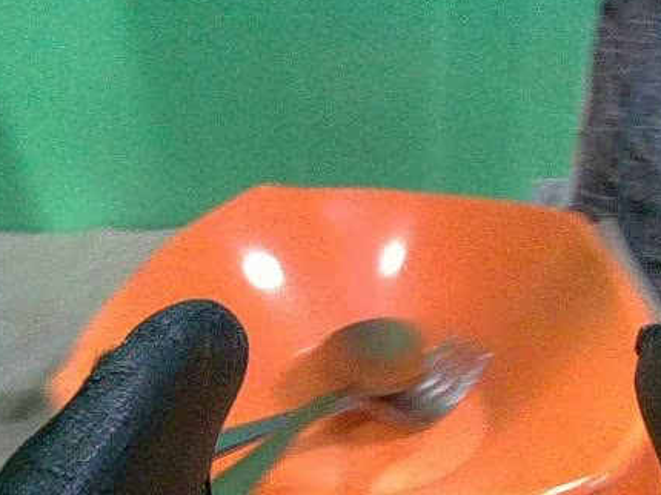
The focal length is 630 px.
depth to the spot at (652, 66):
50 centimeters
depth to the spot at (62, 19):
35 centimeters
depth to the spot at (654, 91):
50 centimeters
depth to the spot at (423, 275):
27 centimeters
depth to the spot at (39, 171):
39 centimeters
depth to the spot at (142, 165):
38 centimeters
